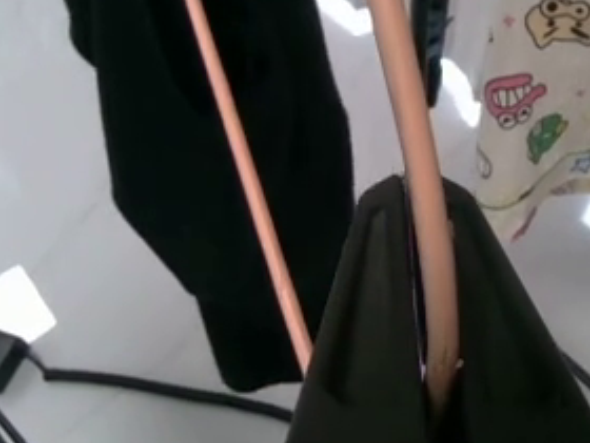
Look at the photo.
Between the surface at [5, 7] and the surface at [258, 422], what's the distance in millimetres? A rough figure will do. Write numbers in words.

one thousand one hundred eighty-seven millimetres

From the camera, how far is the surface at [171, 334] in millimetres? A rough figure will do. Write numbers in words.

one thousand two hundred forty-eight millimetres

Distance from the surface at [494, 157] to the surface at [28, 353] in millimetres? A rough figure will do. Write numbers in words.

one thousand twenty-seven millimetres

